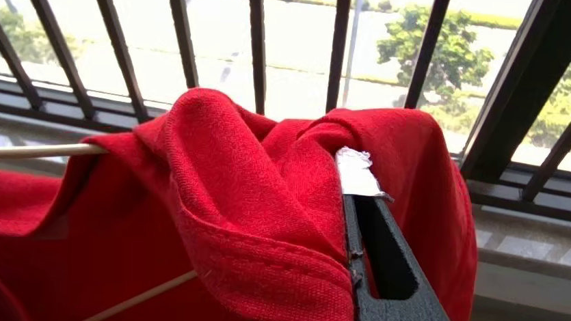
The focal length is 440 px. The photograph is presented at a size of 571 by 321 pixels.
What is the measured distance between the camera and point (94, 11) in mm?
786

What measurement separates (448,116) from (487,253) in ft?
0.857

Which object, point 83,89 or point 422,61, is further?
point 83,89

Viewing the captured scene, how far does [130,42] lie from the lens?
0.809 m

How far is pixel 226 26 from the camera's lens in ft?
2.416

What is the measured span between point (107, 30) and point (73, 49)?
5.02 inches

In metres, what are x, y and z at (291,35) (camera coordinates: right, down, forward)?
(0.010, -0.201, 0.721)

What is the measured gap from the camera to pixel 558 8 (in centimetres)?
58.0

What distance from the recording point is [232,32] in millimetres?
744

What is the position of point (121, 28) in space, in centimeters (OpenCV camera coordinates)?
(-28.8, -23.2, 78.5)

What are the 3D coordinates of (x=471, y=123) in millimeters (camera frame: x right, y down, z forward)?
(343, -67, 812)

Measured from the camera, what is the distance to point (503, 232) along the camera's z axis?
0.813 metres

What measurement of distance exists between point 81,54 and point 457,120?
724 mm

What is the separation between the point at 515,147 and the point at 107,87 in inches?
31.45

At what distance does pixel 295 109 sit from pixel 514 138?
38.7 centimetres

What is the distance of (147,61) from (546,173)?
0.747m

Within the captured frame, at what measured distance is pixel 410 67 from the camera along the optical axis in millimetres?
723

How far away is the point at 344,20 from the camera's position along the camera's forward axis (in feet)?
2.198

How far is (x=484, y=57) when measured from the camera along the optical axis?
0.697 meters
